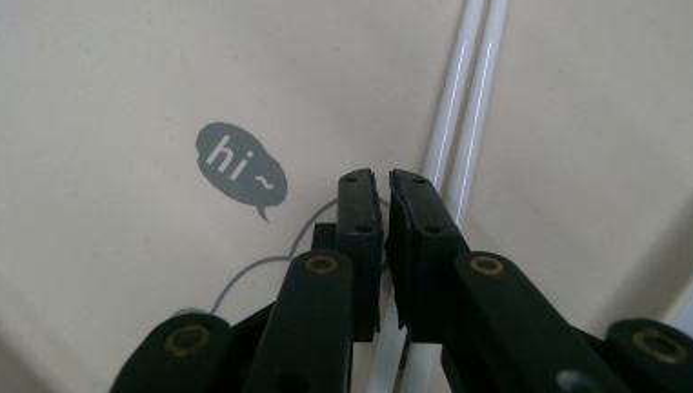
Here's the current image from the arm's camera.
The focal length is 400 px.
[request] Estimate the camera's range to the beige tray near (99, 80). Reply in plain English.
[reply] In camera coordinates, the beige tray near (99, 80) has a depth of 0.120 m.
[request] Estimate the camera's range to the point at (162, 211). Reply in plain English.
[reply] In camera coordinates, the point at (162, 211) has a depth of 0.116 m.
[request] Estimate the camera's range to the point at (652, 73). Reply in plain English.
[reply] In camera coordinates, the point at (652, 73) has a depth of 0.123 m.
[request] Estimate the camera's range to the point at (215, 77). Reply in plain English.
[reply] In camera coordinates, the point at (215, 77) has a depth of 0.121 m.
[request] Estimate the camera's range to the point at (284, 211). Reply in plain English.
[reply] In camera coordinates, the point at (284, 211) has a depth of 0.116 m.
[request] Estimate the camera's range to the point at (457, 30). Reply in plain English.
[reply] In camera coordinates, the point at (457, 30) has a depth of 0.124 m.
